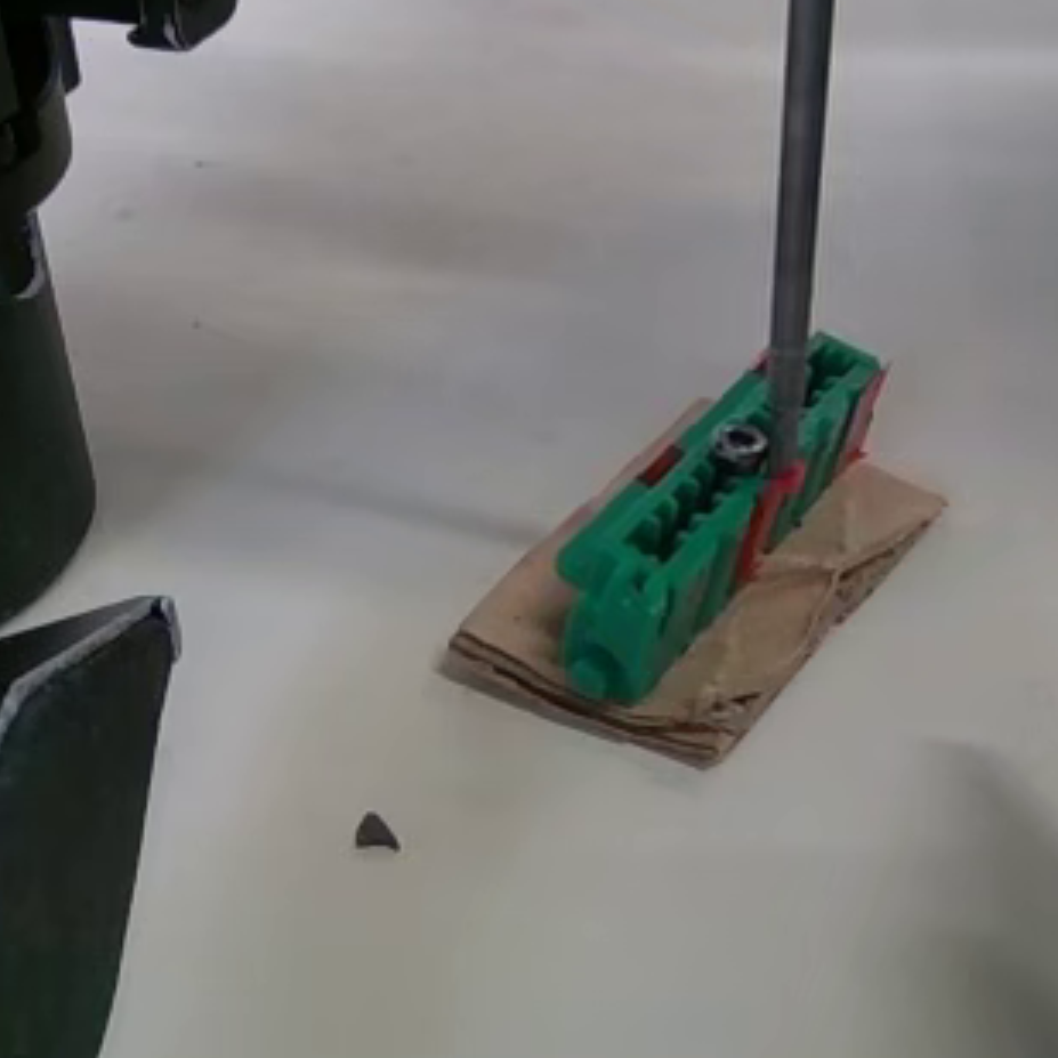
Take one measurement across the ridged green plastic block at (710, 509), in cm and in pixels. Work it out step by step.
Physical span ≈ 1.3 cm
Edges: (654, 459), (758, 553)
Span in the image = √((758 - 654)² + (553 - 459)²) = 140 px
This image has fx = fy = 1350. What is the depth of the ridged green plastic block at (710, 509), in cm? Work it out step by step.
Distance = focal length · physical span / span in the image = 1350 · 1.3 / 140 = 12.5 cm
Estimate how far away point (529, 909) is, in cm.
10.5
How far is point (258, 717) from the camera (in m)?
0.119
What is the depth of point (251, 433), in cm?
15.1
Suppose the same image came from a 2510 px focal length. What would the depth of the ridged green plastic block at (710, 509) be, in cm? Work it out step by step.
Distance = focal length · physical span / span in the image = 2510 · 1.3 / 140 = 23.3 cm
